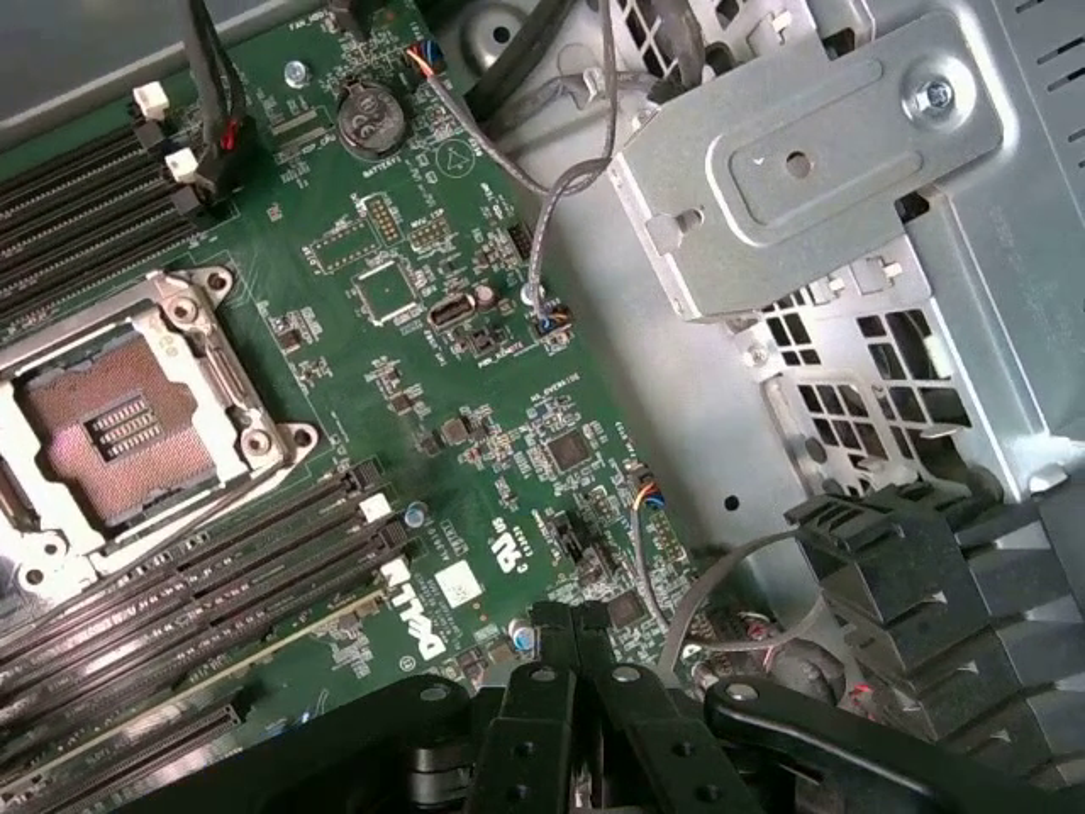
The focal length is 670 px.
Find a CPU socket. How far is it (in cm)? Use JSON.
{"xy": [138, 423], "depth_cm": 21.0}
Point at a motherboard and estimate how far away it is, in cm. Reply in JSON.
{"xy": [307, 458], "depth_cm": 21.6}
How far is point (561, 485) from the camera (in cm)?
22.6
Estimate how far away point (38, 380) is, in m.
0.203
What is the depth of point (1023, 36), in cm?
14.9
